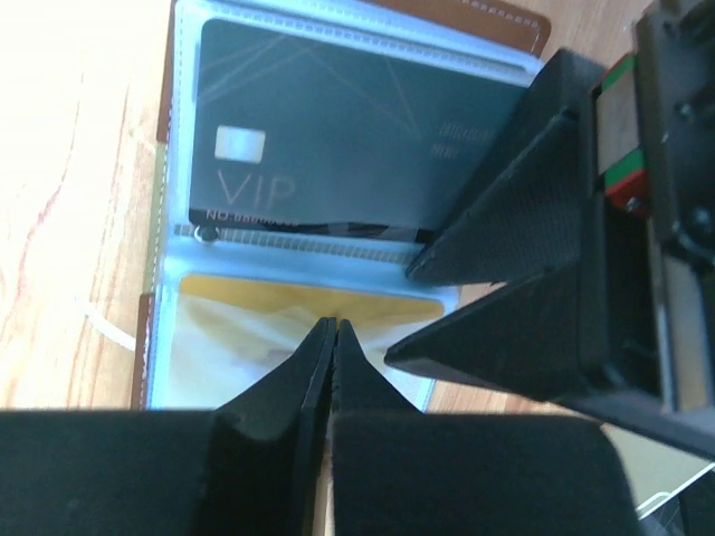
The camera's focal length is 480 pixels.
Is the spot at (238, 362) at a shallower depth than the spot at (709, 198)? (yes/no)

No.

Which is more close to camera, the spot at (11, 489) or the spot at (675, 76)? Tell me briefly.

Pretty sure it's the spot at (11, 489).

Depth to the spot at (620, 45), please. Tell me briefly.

It's about 15.7 centimetres away.

